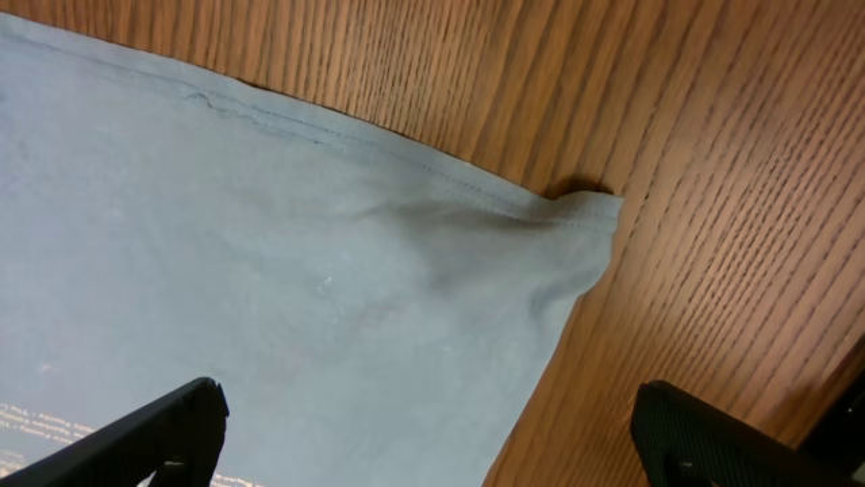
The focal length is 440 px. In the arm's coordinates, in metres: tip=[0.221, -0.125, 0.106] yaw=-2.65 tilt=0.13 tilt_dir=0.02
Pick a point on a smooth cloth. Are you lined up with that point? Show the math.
Smooth cloth: pixel (250, 244)
Spot straight below the gripper: (458, 228)
Offset right in the image ≈ -0.104 m
Offset up in the image ≈ -0.014 m
Image right, in the arm's axes = (cos(yaw), sin(yaw)) = (cos(-2.65), sin(-2.65)) = (-0.882, -0.472)
Image up, in the arm's axes = (-sin(yaw), cos(yaw)) = (0.472, -0.882)
Move = offset right × image right + offset up × image up = -0.104 × (-0.882, -0.472) + (-0.014) × (0.472, -0.882) = (0.085, 0.061) m
Goal = tip + move = (0.221, -0.125) + (0.085, 0.061) = (0.306, -0.064) m
Length of the move = √(0.085² + 0.061²) = 0.105 m
Lined up (within 0.02 m)? 0.105 ≥ 0.02, so no
